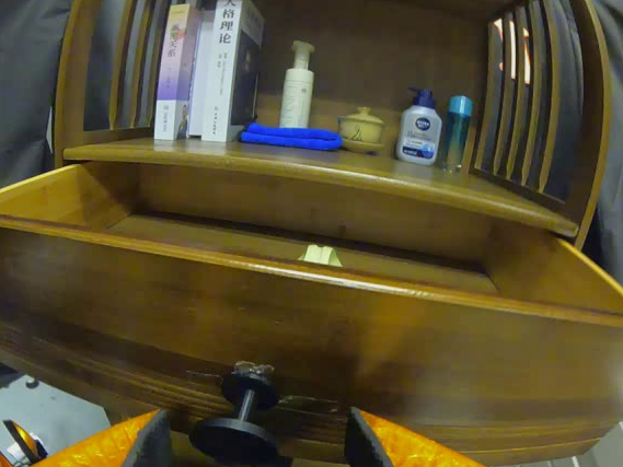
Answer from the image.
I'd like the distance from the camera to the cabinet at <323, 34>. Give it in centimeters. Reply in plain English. Looking through the camera, the cabinet at <323, 34> is about 55.1 centimeters away.
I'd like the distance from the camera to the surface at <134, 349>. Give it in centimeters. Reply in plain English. Looking through the camera, the surface at <134, 349> is about 13.9 centimeters away.
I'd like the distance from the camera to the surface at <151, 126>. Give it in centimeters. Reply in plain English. Looking through the camera, the surface at <151, 126> is about 48.3 centimeters away.
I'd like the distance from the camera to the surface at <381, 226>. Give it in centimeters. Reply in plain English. Looking through the camera, the surface at <381, 226> is about 47.5 centimeters away.
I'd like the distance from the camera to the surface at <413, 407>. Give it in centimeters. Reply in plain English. Looking through the camera, the surface at <413, 407> is about 13.5 centimeters away.
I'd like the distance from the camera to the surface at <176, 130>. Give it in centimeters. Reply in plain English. Looking through the camera, the surface at <176, 130> is about 44.2 centimeters away.
